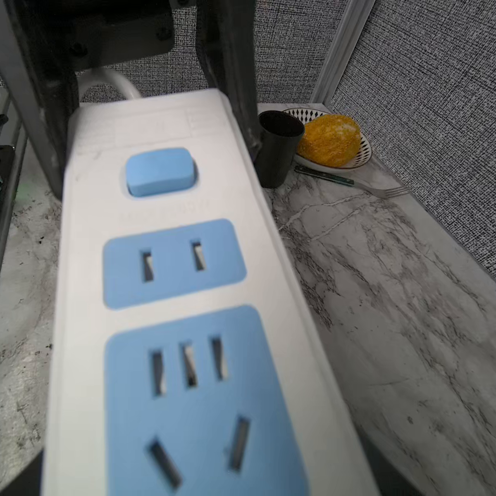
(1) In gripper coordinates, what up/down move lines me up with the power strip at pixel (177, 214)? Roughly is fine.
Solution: Up by 6 centimetres
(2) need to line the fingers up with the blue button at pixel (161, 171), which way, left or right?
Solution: Left
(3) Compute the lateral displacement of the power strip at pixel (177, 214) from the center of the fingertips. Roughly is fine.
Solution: Left by 1 centimetre
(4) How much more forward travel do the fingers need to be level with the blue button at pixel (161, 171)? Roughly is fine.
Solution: 2 centimetres
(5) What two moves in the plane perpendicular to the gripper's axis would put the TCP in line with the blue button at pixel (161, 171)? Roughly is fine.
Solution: Left by 2 centimetres / up by 7 centimetres
